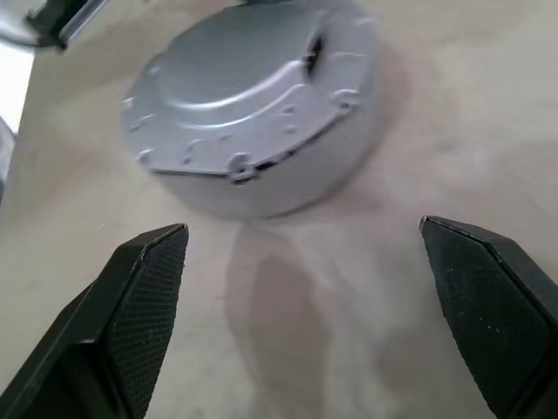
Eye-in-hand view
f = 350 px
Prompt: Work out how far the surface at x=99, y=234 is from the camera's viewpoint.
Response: 147 mm

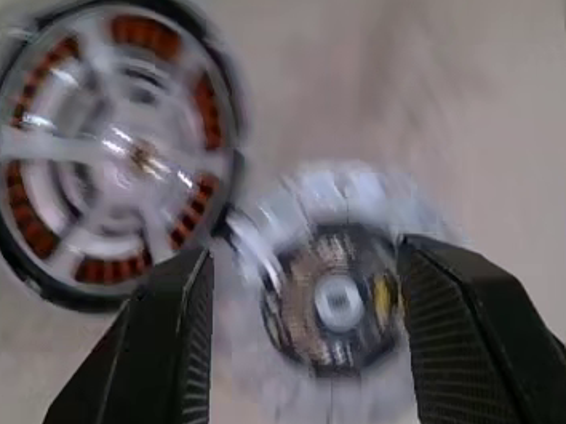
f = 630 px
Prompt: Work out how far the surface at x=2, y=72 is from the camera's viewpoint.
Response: 158 mm

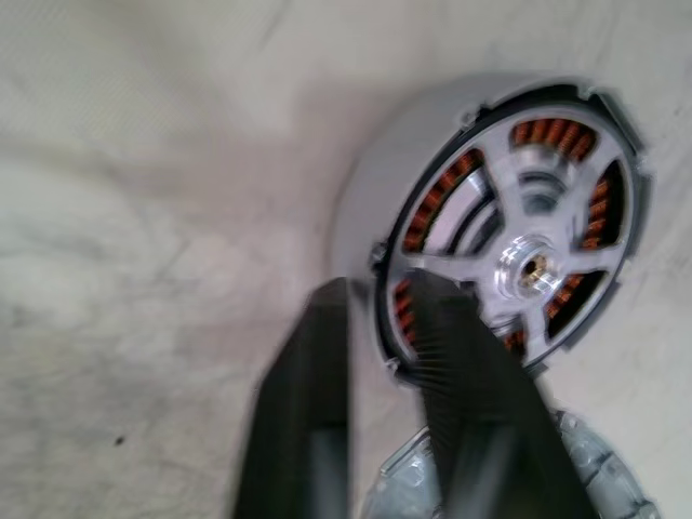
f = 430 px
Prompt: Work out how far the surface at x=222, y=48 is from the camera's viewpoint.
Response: 92 mm

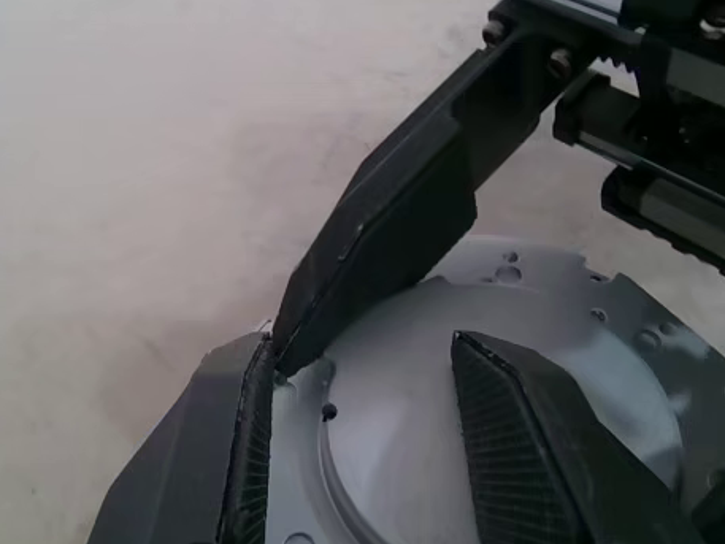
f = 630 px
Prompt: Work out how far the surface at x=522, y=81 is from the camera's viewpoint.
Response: 120 mm

